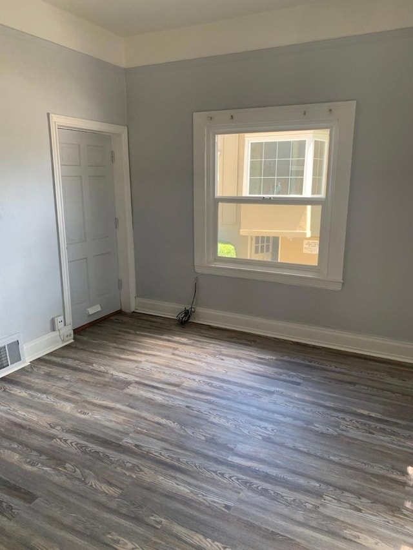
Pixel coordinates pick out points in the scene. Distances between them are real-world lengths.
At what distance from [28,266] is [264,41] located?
276 cm

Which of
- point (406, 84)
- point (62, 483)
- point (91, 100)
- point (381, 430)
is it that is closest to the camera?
point (62, 483)

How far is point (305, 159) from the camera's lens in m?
3.52

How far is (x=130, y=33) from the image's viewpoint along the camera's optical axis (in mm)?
3820

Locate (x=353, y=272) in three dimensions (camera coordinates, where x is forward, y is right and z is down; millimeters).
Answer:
(3426, 1281, -22)

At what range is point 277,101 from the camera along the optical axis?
3.43 metres

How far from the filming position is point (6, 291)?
3.12 m

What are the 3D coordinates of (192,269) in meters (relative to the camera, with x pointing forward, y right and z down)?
(4.18, -0.15, -0.05)

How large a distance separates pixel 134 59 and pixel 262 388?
3392mm

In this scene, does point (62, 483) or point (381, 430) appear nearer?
point (62, 483)

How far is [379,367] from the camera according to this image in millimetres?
3244

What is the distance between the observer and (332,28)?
10.2ft

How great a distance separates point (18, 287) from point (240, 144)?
7.76 ft

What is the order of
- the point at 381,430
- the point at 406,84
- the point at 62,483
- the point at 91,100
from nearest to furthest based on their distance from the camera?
the point at 62,483, the point at 381,430, the point at 406,84, the point at 91,100

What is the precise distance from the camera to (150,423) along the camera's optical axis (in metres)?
2.53

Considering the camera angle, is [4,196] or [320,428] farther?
[4,196]

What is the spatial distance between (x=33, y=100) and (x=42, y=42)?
0.48 meters

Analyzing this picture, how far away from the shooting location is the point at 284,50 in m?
3.32

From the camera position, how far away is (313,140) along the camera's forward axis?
3451 mm

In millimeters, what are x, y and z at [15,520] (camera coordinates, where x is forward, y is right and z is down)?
(1818, -879, 1131)

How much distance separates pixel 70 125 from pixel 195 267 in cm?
178

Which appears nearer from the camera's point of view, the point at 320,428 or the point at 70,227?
the point at 320,428

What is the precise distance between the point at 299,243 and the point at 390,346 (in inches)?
47.3
